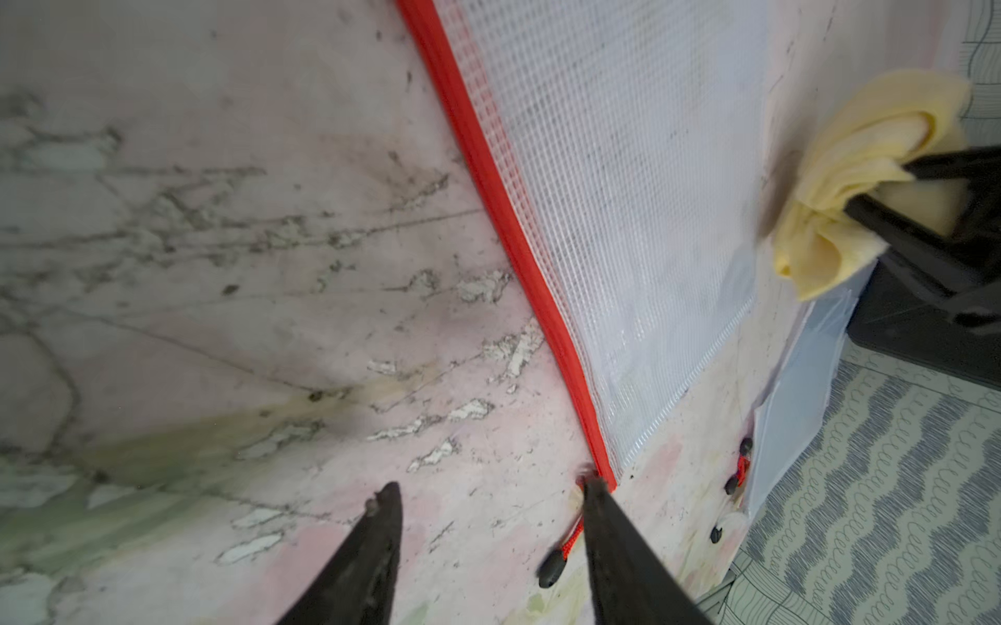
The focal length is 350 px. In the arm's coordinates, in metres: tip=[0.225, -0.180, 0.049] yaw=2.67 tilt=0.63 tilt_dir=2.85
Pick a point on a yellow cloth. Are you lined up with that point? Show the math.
Yellow cloth: pixel (894, 124)
Spot straight below the gripper: (435, 430)
Error right in the image ~ 0.213 m
Error up in the image ~ 0.096 m
Image right, in the arm's axes = (cos(yaw), sin(yaw)) = (cos(2.67), sin(2.67)) = (-0.891, 0.454)
Image up, in the arm's axes = (-sin(yaw), cos(yaw)) = (-0.454, -0.891)
Move = error right * image right + error up * image up = 0.213 * (-0.891, 0.454) + 0.096 * (-0.454, -0.891) = (-0.233, 0.011) m
Target = tip + move = (0.225, -0.180) + (-0.233, 0.011) = (-0.008, -0.169) m
Distance to move = sqrt((-0.233)**2 + 0.011**2) = 0.233 m
Lined up (within 0.02 m)? 0.233 >= 0.02, so no
